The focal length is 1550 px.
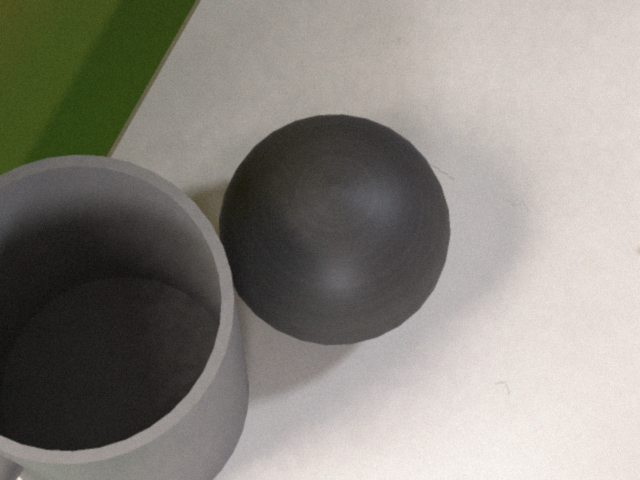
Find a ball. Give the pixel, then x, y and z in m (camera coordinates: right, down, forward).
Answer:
[334,229], at (0.004, -0.003, 0.414)

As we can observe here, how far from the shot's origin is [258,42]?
502 mm

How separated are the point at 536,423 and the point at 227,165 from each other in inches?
4.92

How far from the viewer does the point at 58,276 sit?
0.456 meters

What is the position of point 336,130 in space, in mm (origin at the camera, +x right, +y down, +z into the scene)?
(5, -30, 429)

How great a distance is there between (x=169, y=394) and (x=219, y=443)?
0.040 meters

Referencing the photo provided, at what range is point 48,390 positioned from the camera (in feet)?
1.517

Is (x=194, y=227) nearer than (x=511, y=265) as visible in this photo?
Yes

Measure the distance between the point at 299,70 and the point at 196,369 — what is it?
104 millimetres

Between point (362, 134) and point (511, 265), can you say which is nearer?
point (362, 134)

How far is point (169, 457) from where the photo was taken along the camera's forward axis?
1.275 ft

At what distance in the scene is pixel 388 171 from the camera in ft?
1.384

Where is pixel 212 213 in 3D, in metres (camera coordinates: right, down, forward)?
(-0.034, -0.008, 0.484)

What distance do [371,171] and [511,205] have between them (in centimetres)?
8.1

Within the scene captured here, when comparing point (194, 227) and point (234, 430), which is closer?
point (194, 227)

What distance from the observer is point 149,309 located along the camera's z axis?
1.543ft

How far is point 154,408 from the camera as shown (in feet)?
1.512

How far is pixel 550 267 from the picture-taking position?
48.0cm
